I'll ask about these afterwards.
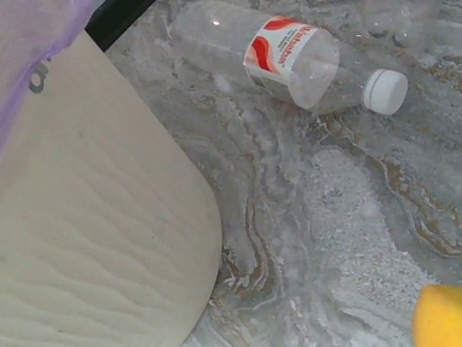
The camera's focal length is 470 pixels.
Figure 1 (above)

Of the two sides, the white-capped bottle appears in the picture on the right.
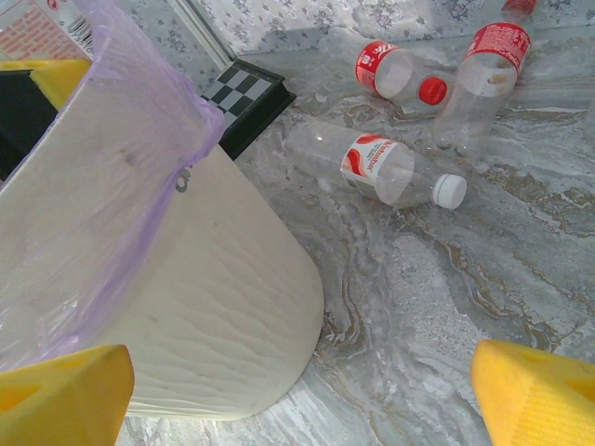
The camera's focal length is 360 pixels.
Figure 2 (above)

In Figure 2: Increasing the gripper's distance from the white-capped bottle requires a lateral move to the left.
